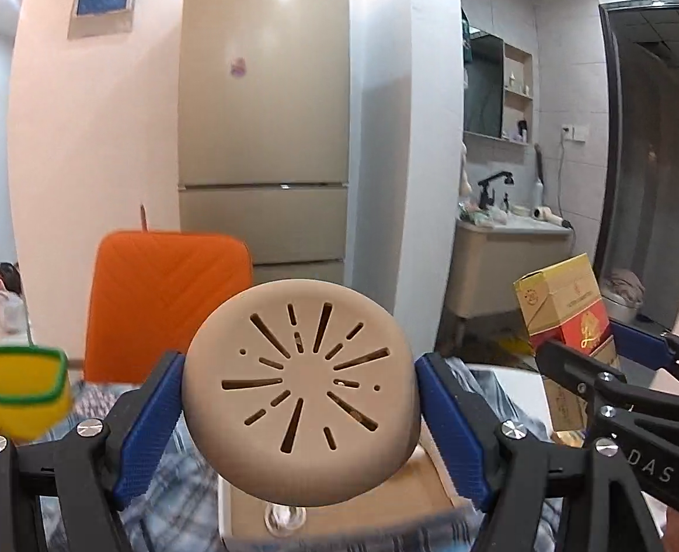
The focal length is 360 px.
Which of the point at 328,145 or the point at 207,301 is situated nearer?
the point at 207,301

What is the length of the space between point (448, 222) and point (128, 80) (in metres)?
1.45

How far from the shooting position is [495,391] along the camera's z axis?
1.596 feet

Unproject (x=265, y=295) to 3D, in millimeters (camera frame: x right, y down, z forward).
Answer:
(-24, 7, 118)

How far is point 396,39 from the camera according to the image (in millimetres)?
1165

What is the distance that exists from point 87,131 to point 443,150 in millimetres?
1466

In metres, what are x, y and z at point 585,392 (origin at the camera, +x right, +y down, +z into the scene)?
(0.114, 0.054, 0.130)

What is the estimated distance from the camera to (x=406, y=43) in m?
1.11

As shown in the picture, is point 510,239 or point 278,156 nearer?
point 278,156

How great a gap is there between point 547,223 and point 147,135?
6.547 ft

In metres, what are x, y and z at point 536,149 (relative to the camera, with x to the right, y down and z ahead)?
(1.259, -0.764, 1.913)

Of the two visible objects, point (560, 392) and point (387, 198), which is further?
point (387, 198)

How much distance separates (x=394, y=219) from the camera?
53.57 inches

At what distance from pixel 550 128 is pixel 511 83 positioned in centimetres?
38.0

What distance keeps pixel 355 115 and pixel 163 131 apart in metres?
0.86

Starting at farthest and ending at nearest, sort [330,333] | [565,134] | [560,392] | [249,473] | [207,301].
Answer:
[565,134] > [207,301] > [560,392] > [330,333] > [249,473]

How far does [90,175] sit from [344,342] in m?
1.60

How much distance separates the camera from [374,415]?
0.10 m

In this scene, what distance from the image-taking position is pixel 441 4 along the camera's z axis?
1.05 metres

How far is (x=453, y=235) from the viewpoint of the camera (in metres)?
1.38

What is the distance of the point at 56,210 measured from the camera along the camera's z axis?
47.69 inches

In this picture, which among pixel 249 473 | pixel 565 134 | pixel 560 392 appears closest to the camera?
pixel 249 473

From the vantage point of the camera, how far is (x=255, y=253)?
1069 mm
